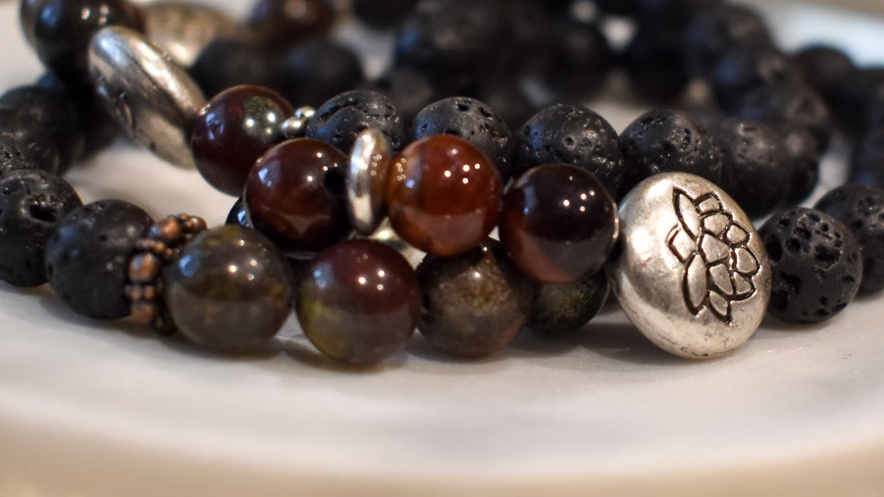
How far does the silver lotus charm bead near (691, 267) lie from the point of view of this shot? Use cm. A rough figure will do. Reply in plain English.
From where the picture was taken, the silver lotus charm bead near (691, 267) is about 16cm away.

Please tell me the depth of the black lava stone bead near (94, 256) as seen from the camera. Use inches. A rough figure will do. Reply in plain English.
Along the camera's viewing axis, the black lava stone bead near (94, 256) is 6in out.

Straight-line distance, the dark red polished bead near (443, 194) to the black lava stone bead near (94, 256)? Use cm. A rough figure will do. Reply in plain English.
distance from the dark red polished bead near (443, 194) to the black lava stone bead near (94, 256) is roughly 2cm

